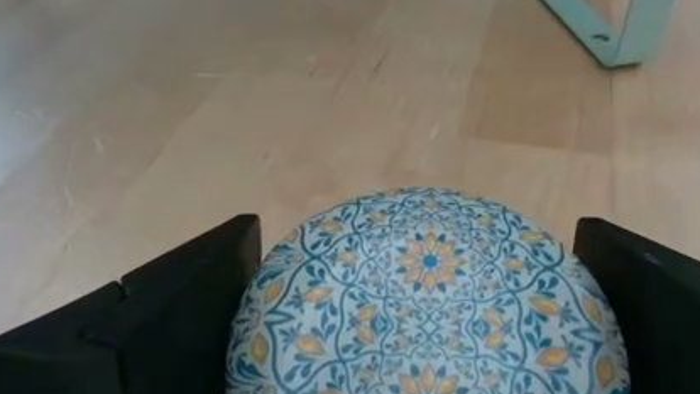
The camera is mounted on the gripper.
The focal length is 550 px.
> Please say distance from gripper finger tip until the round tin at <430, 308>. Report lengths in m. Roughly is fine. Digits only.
0.04
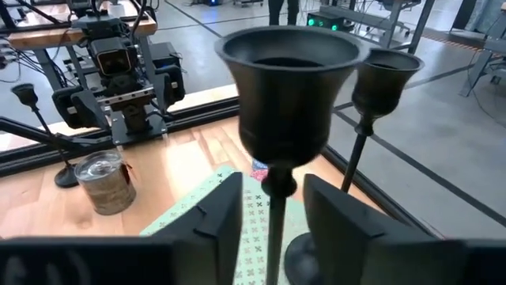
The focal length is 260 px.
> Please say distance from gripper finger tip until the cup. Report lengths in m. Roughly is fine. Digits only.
0.05
